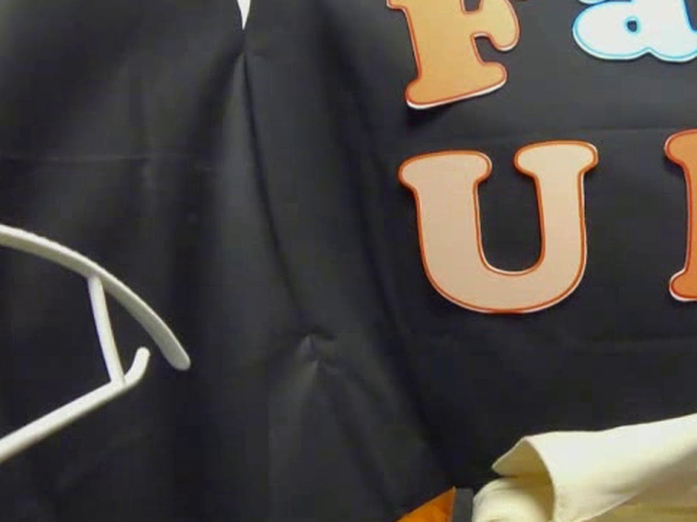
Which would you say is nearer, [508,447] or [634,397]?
[634,397]

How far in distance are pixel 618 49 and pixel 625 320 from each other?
573 millimetres

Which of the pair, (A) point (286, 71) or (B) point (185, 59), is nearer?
(B) point (185, 59)

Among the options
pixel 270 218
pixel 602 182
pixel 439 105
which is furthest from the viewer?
pixel 270 218

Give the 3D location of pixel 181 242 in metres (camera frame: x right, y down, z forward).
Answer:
(-0.277, -0.035, 0.720)

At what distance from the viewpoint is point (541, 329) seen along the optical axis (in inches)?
30.15

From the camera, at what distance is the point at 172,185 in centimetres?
72.3

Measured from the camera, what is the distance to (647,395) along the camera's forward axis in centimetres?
68.4

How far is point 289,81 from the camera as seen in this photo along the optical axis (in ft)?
3.03

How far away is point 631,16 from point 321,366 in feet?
3.27

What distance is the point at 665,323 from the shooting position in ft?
2.15

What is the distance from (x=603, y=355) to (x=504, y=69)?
2.056ft

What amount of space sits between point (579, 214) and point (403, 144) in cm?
35.7

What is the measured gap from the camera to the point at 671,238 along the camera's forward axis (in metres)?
0.64

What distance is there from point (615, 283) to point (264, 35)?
3.100 ft

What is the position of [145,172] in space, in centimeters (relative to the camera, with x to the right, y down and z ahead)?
(-33.2, -15.7, 67.4)

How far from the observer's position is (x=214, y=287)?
0.78m

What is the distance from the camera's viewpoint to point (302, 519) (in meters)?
0.78

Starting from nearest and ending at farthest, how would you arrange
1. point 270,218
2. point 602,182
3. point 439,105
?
point 602,182 < point 439,105 < point 270,218

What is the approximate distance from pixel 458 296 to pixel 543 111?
41.3cm

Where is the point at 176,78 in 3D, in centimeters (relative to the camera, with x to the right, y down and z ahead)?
(-33.8, -37.1, 75.0)

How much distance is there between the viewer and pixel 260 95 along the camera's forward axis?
0.92 metres

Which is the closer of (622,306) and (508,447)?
(622,306)
